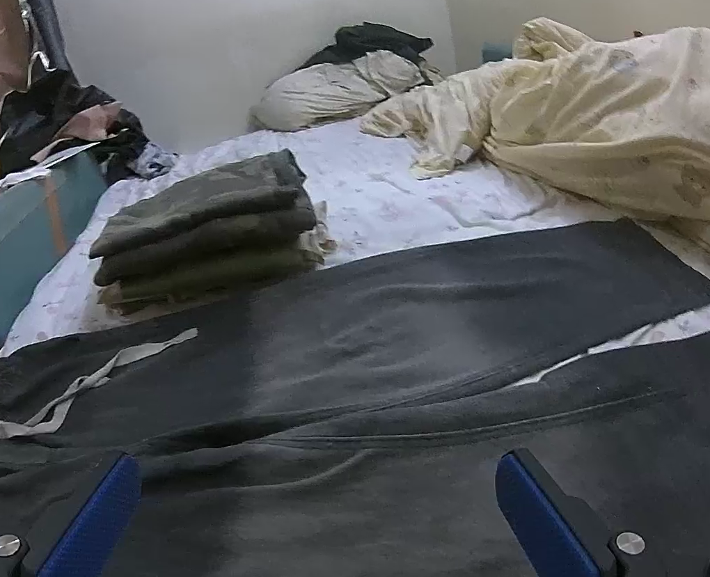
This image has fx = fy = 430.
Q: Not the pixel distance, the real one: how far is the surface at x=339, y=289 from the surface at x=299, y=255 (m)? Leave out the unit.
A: 0.072
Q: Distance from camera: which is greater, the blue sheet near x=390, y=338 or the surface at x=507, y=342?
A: not in the image
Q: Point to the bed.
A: x=406, y=197
